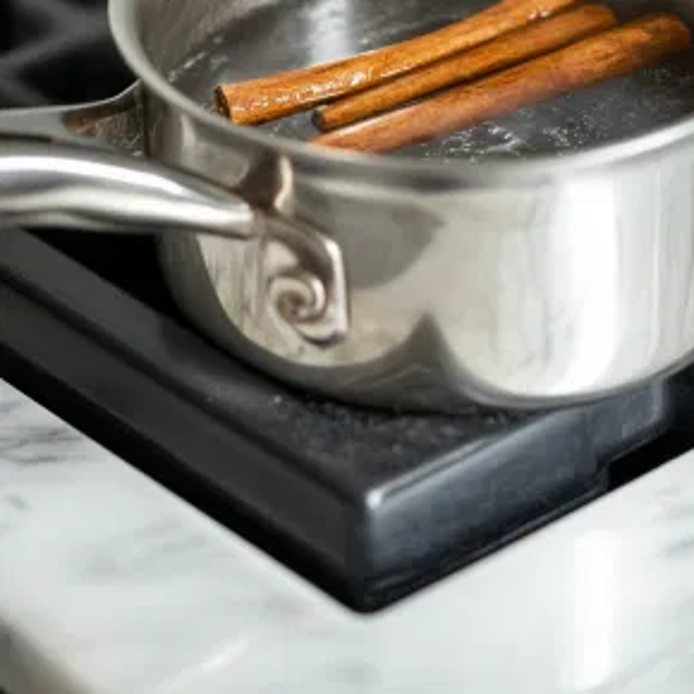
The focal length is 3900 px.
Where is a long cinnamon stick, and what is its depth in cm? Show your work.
Position in the image: (518, 87)
Edges: (317, 144), (685, 29)
Apparent size = sqrt((685 - 317)^2 + (144 - 29)^2) = 386 px
Actual size: about 8.9 cm
Distance from the camera = focal length * actual size / apparent size = 3900 * 8.9 / 386 = 89.9 cm
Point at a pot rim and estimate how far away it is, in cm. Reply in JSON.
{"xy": [501, 168], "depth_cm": 79.2}
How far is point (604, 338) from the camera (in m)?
0.818
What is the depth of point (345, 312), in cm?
81.4
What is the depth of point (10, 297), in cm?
88.0
